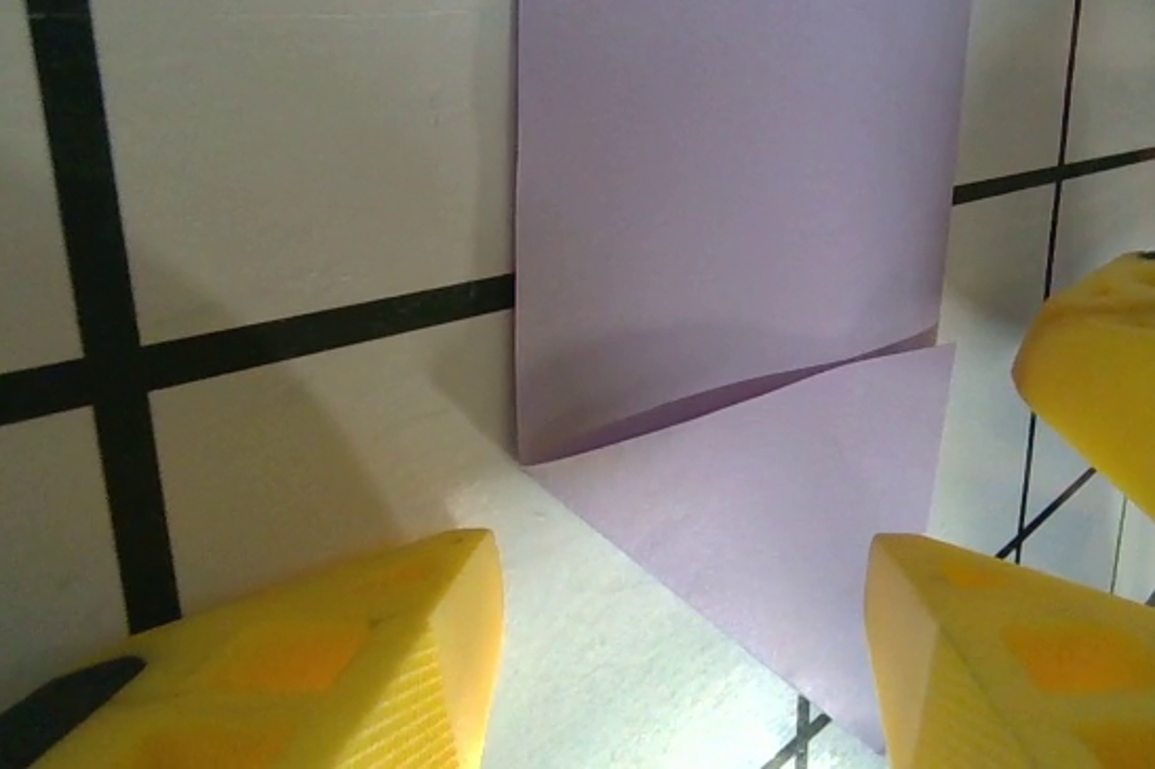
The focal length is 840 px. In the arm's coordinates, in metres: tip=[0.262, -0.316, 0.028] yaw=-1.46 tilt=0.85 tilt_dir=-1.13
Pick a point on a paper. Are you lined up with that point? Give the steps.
Paper: at (751, 506)
Going straight down, the gripper lands at: (573, 516)
Gap right in the picture ~ 0.036 m
Gap up in the picture ~ -0.012 m
Picture right, in the arm's axes = (cos(yaw), sin(yaw)) = (cos(-1.46), sin(-1.46)) = (0.111, -0.994)
Picture up, in the arm's axes = (-sin(yaw), cos(yaw)) = (0.994, 0.111)
Move = gap right * picture right + gap up * picture up = 0.036 * (0.111, -0.994) + (-0.012) * (0.994, 0.111) = (-0.008, -0.037) m
Target = tip + move = (0.262, -0.316) + (-0.008, -0.037) = (0.254, -0.353) m
Length of the move = sqrt((-0.008)**2 + (-0.037)**2) = 0.038 m
Lined up (within 0.02 m)? 0.038 >= 0.02, so no
